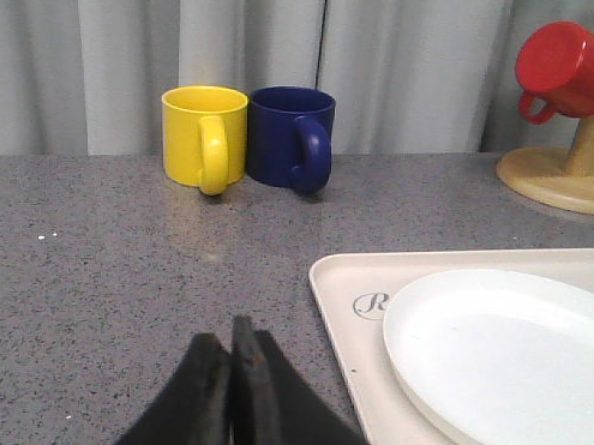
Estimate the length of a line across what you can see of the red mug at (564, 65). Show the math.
Real size ≈ 8.1 cm
Endpoints: (564, 22), (564, 114)
Size in the image = 114 - 22 = 92 px
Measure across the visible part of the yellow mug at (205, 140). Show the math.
Real size ≈ 8.3 cm
Endpoints: (163, 140), (245, 140)
Size in the image = 245 - 163 = 82 px
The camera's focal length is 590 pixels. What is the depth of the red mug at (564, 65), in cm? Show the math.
Depth = focal length × real size / size in the image = 590 × 8.1 / 92 = 51.9 cm
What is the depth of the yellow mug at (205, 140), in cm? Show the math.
Depth = focal length × real size / size in the image = 590 × 8.3 / 82 = 59.7 cm
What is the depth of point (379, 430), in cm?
33.2
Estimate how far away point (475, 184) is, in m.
0.623
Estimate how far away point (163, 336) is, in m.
0.396
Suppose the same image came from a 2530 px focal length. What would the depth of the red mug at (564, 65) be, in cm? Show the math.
Depth = focal length × real size / size in the image = 2530 × 8.1 / 92 = 222.8 cm
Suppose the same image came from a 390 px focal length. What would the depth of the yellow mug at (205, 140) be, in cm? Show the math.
Depth = focal length × real size / size in the image = 390 × 8.3 / 82 = 39.5 cm
